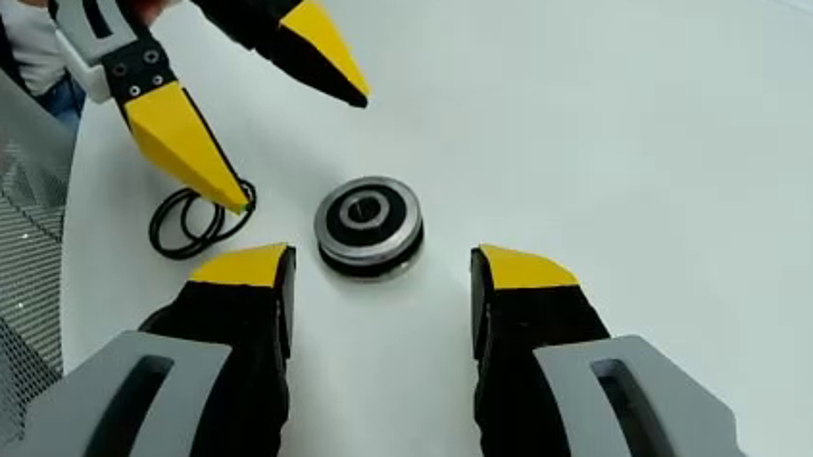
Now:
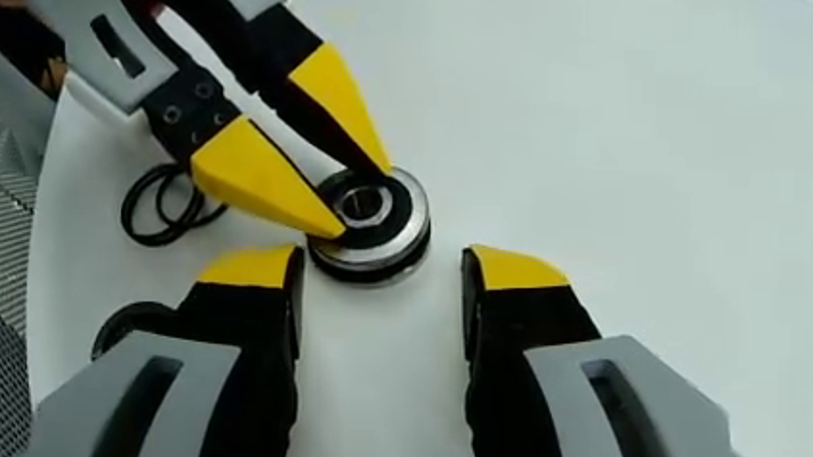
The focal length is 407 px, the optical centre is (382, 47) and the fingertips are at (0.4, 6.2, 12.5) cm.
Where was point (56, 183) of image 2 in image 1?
[83, 199]
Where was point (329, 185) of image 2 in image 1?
[339, 193]
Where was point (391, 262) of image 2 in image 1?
[386, 258]
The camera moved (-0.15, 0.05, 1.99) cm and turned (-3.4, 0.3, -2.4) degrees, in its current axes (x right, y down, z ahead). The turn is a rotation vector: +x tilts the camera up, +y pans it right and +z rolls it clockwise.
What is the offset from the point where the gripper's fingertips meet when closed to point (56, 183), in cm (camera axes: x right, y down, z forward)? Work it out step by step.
Same point in image 1: (83, 199)
Lens distortion: too large to triangulate
Depth by eye ≈ 16.9 cm
Right of the camera ≈ -18.8 cm
Down from the camera ≈ 7.9 cm
Offset = (right, down, depth) - fingertips = (-18.8, 7.9, 16.9) - (0.4, 6.2, 12.5) = (-19.2, 1.7, 4.4) cm
Is that point where the fingertips would close? no
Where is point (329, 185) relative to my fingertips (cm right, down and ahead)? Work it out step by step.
Same point in image 1: (339, 193)
Lens distortion: too large to triangulate
Depth by eye ≈ 13.3 cm
Right of the camera ≈ -1.8 cm
Down from the camera ≈ 4.7 cm
Offset = (right, down, depth) - fingertips = (-1.8, 4.7, 13.3) - (0.4, 6.2, 12.5) = (-2.2, -1.5, 0.8) cm
Is that point where the fingertips would close? maybe
